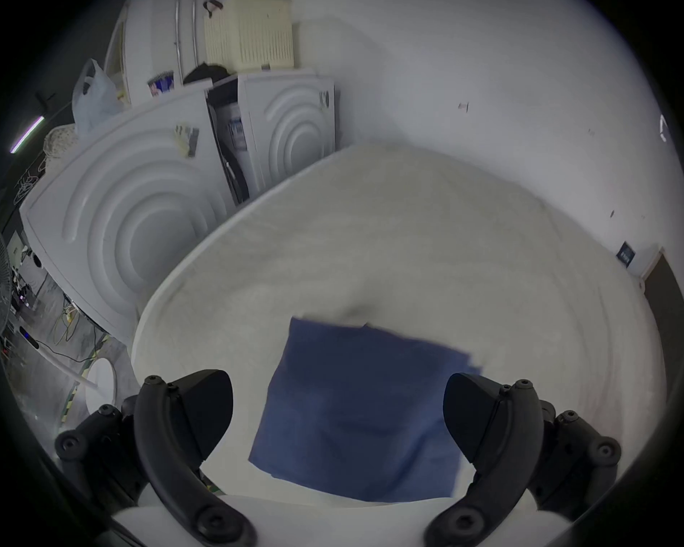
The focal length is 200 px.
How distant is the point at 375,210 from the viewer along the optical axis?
1.373 ft

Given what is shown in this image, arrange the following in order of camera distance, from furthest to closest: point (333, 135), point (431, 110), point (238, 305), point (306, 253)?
1. point (333, 135)
2. point (431, 110)
3. point (306, 253)
4. point (238, 305)

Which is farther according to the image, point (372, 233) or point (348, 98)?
point (348, 98)

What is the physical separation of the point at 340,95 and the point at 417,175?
757 mm

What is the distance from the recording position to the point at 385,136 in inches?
35.63

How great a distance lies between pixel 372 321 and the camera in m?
0.27

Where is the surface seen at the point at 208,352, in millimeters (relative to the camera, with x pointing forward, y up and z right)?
(237, -111, -188)

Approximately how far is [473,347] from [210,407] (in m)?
0.30

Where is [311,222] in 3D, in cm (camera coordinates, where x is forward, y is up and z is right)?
(39.6, 10.0, -6.0)

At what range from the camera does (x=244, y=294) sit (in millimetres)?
295

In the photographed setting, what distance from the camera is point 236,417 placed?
0.19 metres

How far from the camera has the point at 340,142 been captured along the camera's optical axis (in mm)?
1049

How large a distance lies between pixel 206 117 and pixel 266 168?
0.29 m

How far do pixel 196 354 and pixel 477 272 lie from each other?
0.47 metres

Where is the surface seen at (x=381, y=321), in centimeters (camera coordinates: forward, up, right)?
(26.8, -6.4, 5.3)

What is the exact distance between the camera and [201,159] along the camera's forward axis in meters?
0.42

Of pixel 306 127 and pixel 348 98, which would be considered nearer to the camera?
pixel 306 127

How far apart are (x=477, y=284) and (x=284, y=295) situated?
12.35 inches

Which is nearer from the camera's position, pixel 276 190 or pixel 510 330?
pixel 510 330

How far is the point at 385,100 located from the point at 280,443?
1.21m

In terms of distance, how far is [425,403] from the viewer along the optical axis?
19.2cm

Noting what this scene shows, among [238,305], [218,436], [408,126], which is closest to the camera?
[218,436]

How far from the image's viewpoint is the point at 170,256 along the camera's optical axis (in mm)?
445
